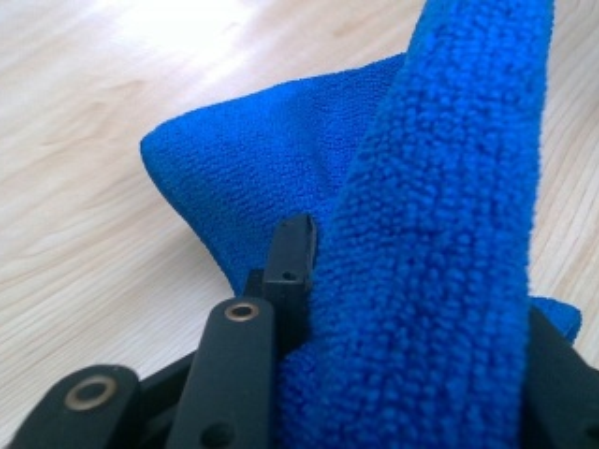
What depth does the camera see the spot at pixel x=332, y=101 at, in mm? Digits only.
154

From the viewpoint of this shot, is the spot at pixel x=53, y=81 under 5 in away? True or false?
False.

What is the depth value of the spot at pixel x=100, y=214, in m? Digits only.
0.191

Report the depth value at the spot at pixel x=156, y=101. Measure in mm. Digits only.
223

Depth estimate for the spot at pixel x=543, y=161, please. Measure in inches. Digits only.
8.2

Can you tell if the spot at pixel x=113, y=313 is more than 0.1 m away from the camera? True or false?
True.

